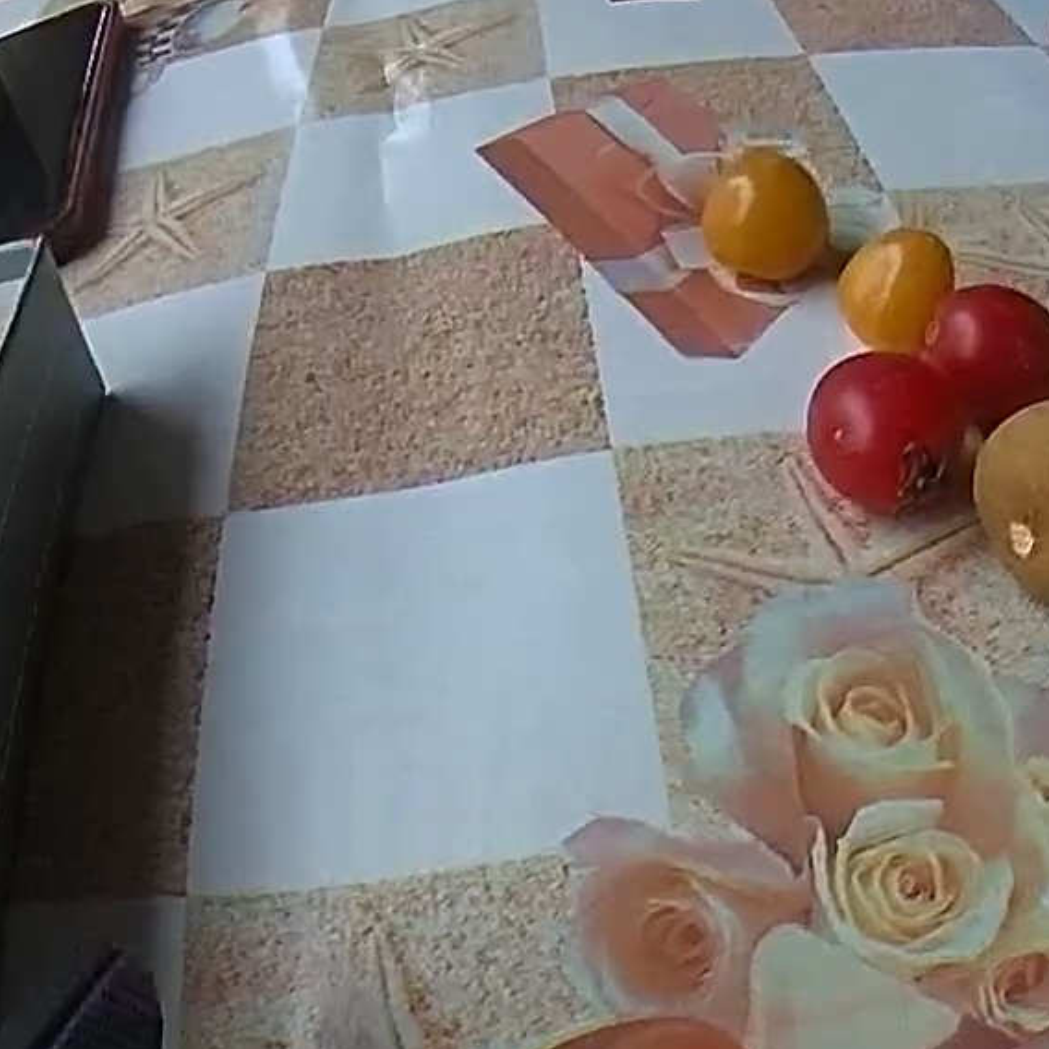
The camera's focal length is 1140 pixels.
Prompt: Pulled directly away from the camera, would the phone lead the way ahead of the red tomato located at (887, 423)?
[A] no
[B] yes
Response: [B] yes

Prompt: With the origin at the phone and x increasing to the left in the image, is the red tomato located at (887, 423)'s x coordinate negative or positive?
[A] negative
[B] positive
Response: [A] negative

Prompt: Sliding the red tomato located at (887, 423) toward the phone? Push it right or left, as the camera sees it?
[A] right
[B] left
Response: [B] left

Prompt: Does the red tomato located at (887, 423) fail to be farther from the camera than the phone?
[A] yes
[B] no
Response: [A] yes

